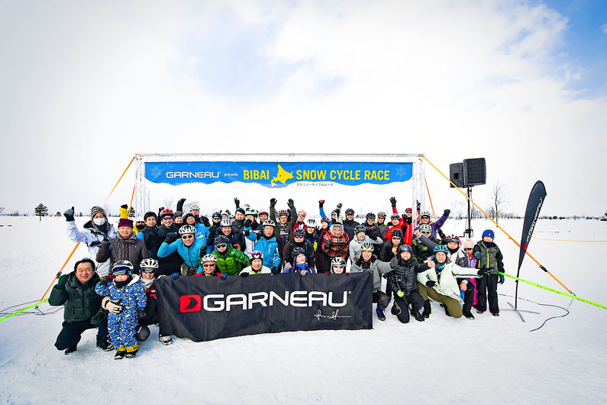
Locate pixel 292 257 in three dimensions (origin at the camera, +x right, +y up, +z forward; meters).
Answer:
(-0.21, -1.10, 5.26)

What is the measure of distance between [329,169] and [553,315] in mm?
6070

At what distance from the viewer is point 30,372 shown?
3.26 m

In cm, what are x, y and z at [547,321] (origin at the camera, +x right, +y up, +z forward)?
(437, -213, 473)

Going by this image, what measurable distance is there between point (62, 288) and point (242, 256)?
8.26ft

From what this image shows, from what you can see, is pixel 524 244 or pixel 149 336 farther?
pixel 524 244

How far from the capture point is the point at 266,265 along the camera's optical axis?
5543 mm

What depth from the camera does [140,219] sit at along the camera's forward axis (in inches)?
332

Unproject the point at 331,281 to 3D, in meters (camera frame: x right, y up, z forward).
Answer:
(0.49, -1.36, 4.56)

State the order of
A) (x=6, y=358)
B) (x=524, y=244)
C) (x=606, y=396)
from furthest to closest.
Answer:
1. (x=524, y=244)
2. (x=6, y=358)
3. (x=606, y=396)

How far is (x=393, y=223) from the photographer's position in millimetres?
6820

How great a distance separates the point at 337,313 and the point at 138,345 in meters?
3.06

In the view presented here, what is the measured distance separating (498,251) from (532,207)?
1137mm

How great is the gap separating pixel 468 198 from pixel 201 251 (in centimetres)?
698

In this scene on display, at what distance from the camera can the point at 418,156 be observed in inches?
331

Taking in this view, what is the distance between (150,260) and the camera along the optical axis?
4.24 m

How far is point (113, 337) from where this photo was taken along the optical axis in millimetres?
3656

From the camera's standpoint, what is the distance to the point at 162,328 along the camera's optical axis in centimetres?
412

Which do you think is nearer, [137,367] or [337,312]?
[137,367]

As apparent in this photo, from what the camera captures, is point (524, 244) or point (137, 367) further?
point (524, 244)

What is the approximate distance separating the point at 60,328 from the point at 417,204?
8903 millimetres

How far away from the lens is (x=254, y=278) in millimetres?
4375

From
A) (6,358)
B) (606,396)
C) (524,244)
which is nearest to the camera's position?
(606,396)
